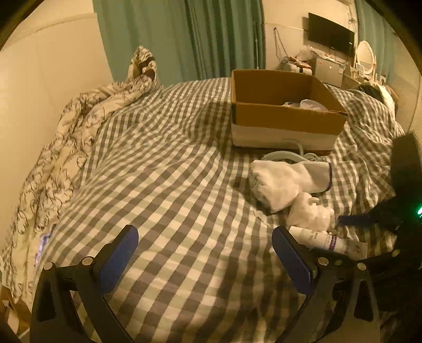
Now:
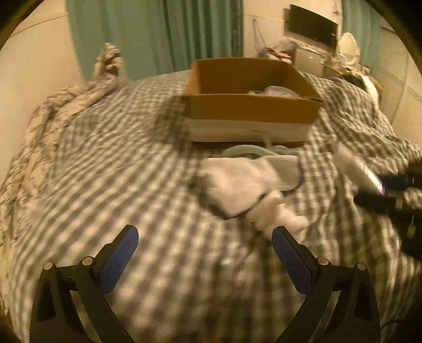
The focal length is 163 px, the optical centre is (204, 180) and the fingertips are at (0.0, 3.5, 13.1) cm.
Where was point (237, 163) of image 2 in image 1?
[279, 166]
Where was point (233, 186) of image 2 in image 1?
[278, 185]
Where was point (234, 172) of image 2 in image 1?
[278, 173]
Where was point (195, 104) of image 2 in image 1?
[239, 112]
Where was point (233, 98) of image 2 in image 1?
[273, 109]
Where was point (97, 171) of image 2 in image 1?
[148, 165]
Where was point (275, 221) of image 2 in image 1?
[309, 218]
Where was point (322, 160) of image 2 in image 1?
[345, 167]
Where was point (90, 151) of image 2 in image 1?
[134, 147]
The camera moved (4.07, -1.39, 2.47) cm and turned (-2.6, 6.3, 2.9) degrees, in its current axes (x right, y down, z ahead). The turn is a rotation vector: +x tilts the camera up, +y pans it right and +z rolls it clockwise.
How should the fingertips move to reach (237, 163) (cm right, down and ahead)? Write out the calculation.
Match in image 1: (279, 166)
Lens distortion: too large to triangulate
Estimated depth ≈ 19.9 cm
Right of the camera = (x - centre x) * depth / focal length = (237 - 204) * 19.9 / 163 = 4.0 cm
Down from the camera = (y - centre y) * depth / focal length = (163 - 180) * 19.9 / 163 = -2.1 cm
Offset = (right, down, depth) - fingertips = (4.0, -2.1, 19.9) - (0.0, 3.5, 13.1) = (4.0, -5.6, 6.8) cm
Between the fingers? no
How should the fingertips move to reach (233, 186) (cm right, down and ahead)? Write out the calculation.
Match in image 1: (278, 185)
Lens distortion: too large to triangulate
Estimated depth ≈ 18.4 cm
Right of the camera = (x - centre x) * depth / focal length = (233 - 204) * 18.4 / 163 = 3.3 cm
Down from the camera = (y - centre y) * depth / focal length = (186 - 180) * 18.4 / 163 = 0.7 cm
Offset = (right, down, depth) - fingertips = (3.3, 0.7, 18.4) - (0.0, 3.5, 13.1) = (3.3, -2.8, 5.3) cm
Between the fingers? no
